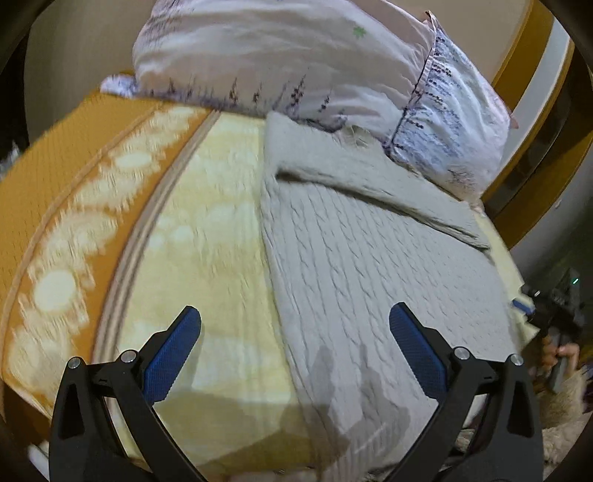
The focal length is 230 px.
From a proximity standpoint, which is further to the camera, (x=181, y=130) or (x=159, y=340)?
(x=181, y=130)

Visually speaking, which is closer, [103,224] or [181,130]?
[103,224]

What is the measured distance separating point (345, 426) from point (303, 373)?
0.042m

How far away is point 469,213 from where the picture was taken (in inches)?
16.04

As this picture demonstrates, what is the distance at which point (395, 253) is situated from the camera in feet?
0.704

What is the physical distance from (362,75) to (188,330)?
0.430 metres

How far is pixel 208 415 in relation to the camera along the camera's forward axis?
0.081 metres

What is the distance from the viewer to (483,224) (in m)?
0.521

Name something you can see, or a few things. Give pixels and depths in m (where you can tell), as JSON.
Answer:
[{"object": "large pillow", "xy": [297, 59], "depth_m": 0.266}, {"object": "grey cable-knit sweater", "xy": [371, 267]}, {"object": "bed", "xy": [208, 237], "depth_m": 0.151}]

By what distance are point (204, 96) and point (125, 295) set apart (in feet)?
1.108

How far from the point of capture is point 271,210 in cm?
18.4

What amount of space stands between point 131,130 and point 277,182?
0.207 metres

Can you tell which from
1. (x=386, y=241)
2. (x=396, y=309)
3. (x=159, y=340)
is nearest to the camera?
(x=159, y=340)

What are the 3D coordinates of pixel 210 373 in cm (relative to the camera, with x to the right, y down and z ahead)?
(-4.3, 6.7, 9.7)

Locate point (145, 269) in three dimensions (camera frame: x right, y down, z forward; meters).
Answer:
(-0.092, 0.017, 0.118)

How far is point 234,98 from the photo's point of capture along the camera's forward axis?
0.306m

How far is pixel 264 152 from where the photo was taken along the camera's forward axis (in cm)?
24.8

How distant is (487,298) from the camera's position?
0.817 ft
